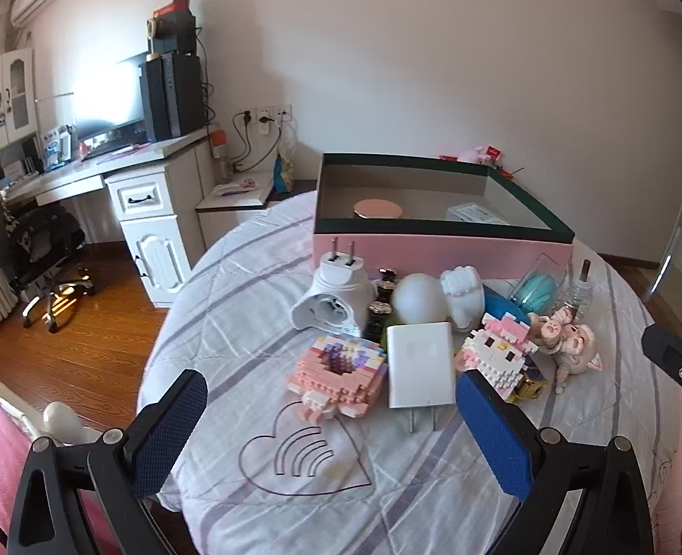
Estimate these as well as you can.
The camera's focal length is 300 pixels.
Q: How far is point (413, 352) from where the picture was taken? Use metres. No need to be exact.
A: 0.17m
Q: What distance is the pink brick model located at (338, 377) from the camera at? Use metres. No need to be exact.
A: 0.16m
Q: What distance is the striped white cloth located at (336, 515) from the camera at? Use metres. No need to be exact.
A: 0.11m
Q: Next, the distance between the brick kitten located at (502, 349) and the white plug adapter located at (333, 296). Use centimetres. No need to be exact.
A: 11cm
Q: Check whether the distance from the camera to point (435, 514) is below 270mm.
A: Yes
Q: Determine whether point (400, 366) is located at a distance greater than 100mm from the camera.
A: Yes
